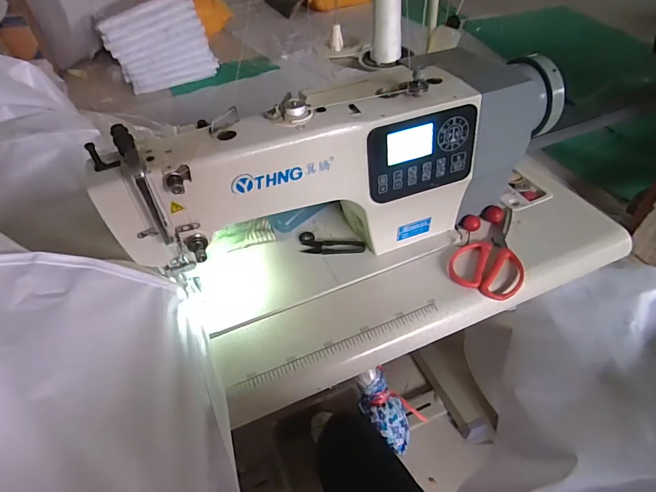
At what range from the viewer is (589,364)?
2.382ft

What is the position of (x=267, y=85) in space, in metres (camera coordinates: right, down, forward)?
(-0.406, -1.075, 2.738)

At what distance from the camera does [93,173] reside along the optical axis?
1.396 feet

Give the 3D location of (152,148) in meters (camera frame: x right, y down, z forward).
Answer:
(-0.191, -0.106, 0.446)

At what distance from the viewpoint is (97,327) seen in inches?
18.71

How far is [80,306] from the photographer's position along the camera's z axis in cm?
47.7

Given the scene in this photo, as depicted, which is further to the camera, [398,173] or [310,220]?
[310,220]

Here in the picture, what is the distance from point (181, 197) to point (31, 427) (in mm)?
270

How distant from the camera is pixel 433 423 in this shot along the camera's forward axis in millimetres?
1168

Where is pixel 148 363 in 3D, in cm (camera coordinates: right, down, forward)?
(-21.3, 14.0, 48.5)

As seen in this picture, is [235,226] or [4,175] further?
[4,175]

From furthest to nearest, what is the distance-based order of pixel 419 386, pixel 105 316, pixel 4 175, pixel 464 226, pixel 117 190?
1. pixel 419 386
2. pixel 4 175
3. pixel 464 226
4. pixel 105 316
5. pixel 117 190

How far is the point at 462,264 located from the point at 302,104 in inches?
12.72

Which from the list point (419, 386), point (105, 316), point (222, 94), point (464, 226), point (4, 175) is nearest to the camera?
point (105, 316)

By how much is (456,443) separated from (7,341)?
3.578ft

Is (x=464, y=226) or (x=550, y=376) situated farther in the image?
(x=550, y=376)

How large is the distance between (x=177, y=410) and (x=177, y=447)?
0.043 metres

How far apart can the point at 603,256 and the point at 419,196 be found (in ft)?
1.009

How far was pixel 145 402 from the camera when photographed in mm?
458

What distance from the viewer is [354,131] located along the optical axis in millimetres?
469

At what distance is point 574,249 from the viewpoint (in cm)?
61.5

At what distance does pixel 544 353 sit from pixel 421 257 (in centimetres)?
37.2

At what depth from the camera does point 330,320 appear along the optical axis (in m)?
0.551
